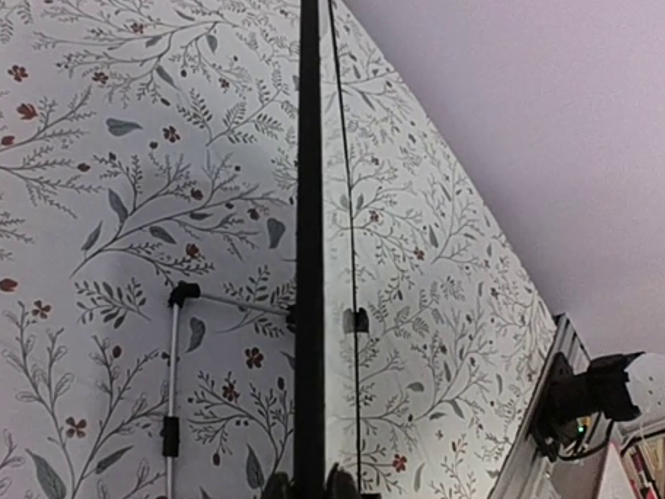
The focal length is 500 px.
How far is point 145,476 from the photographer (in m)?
0.27

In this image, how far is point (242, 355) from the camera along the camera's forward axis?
0.36 metres

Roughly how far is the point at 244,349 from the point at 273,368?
1.11 inches

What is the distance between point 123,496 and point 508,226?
0.73 m

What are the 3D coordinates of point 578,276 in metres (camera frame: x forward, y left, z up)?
(0.769, -0.414, -0.046)

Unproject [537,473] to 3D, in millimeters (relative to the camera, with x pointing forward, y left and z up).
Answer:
(550, -261, -282)

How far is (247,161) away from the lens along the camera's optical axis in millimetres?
451

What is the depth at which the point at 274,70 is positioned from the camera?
0.55 metres

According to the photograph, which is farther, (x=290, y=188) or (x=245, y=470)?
(x=290, y=188)

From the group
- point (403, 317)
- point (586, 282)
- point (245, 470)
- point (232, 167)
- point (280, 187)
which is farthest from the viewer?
point (586, 282)

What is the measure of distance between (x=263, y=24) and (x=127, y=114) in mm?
279

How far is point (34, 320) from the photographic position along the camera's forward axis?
264mm

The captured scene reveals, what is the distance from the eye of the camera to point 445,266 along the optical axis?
23.81 inches

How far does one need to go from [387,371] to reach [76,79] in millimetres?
378

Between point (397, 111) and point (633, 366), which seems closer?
point (633, 366)

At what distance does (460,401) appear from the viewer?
50.9cm

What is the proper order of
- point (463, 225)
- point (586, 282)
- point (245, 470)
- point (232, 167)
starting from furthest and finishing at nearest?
point (586, 282) → point (463, 225) → point (232, 167) → point (245, 470)

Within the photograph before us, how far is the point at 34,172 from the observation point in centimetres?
30.3

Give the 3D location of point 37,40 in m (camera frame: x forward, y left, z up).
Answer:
(0.344, 0.249, 0.177)

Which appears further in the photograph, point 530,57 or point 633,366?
point 530,57

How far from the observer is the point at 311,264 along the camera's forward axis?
10.5cm

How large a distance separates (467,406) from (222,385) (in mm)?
296

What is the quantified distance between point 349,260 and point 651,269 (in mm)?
541
